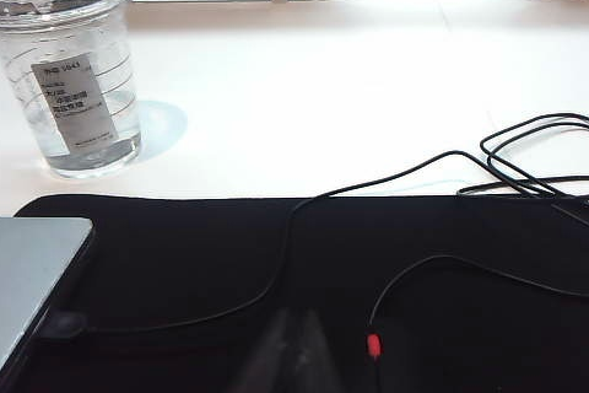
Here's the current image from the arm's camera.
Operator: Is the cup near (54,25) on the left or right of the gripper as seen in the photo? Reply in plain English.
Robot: Left, as far as I can tell.
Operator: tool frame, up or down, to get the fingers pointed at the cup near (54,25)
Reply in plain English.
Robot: Move down.
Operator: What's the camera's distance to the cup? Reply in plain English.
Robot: It's about 13.0 inches away.
